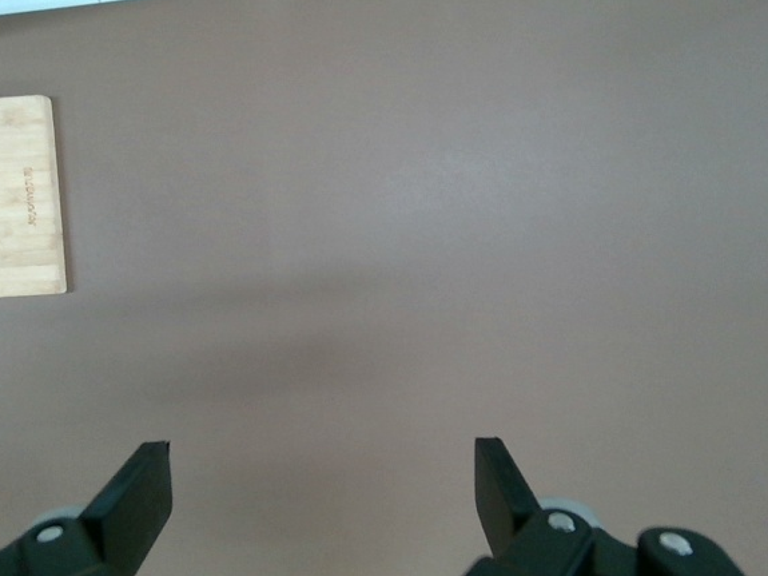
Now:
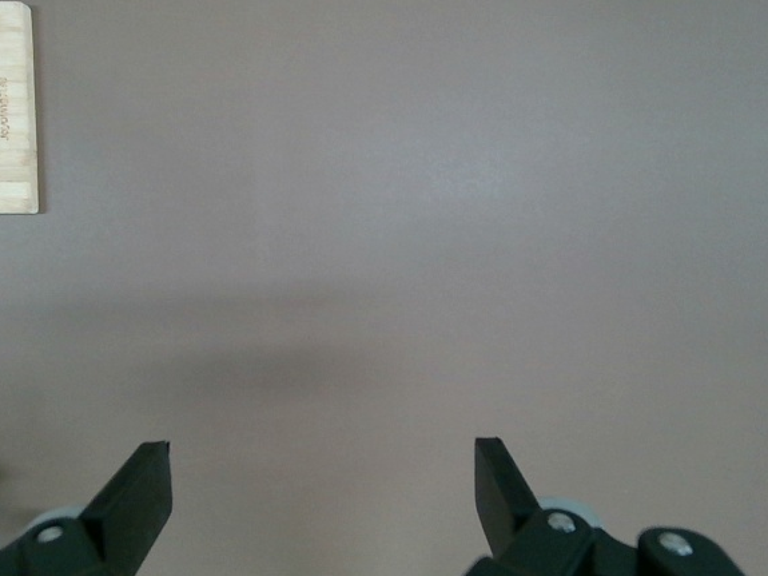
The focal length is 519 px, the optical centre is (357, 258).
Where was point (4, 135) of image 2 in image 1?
[32, 221]
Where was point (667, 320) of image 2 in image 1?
[686, 363]
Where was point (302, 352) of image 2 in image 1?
[327, 412]
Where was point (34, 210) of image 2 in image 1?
[62, 290]
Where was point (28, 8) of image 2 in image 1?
[49, 100]
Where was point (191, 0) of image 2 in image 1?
[201, 81]
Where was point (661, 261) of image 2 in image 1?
[677, 305]
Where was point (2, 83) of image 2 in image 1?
[27, 172]
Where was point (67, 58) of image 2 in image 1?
[86, 143]
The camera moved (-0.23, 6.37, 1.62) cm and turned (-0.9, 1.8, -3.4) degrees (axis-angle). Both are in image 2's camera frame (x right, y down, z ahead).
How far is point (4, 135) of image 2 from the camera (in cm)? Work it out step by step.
Match in image 1: (32, 221)
Lens distortion: small
With the camera's turn undone = (32, 221) rotated by (0.9, -1.8, 3.4) degrees = (11, 192)
Parallax in y = 192 - 135 = 57 px
Pixels from centre = 192 - 258 = -66 px
Depth = (focal length * move down - pixels from centre * move ahead) / parallax = (519 * 6.37 - (-66) * 1.62) / 57 = (3306.03 - (-106.92)) / 57 = 3412.95 / 57 = 59.9 cm
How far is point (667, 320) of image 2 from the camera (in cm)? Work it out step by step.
Match in image 1: (686, 363)
Lens distortion: small
With the camera's turn undone = (686, 363) rotated by (0.9, -1.8, 3.4) degrees = (656, 371)
Parallax in y = 371 - 320 = 51 px
Pixels from centre = 371 - 258 = 113 px
Depth = (focal length * move down - pixels from centre * move ahead) / parallax = (519 * 6.37 - 113 * 1.62) / 51 = (3306.03 - 183.06) / 51 = 3122.97 / 51 = 61.2 cm
